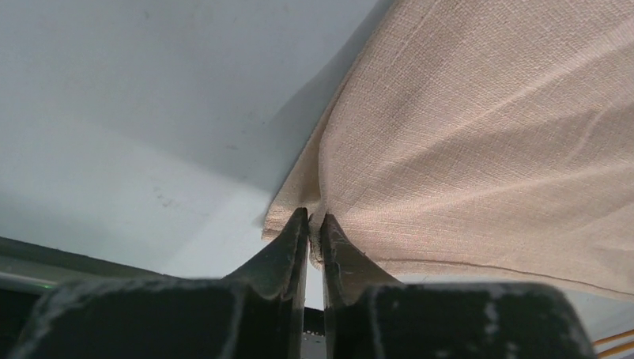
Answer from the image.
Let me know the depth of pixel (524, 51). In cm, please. 12.8 cm
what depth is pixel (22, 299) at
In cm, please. 15.1 cm
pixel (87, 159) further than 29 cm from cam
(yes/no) No
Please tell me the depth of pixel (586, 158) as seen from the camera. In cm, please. 17.6 cm
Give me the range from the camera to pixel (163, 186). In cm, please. 13.2 cm
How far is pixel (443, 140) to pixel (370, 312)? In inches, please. 4.9 in
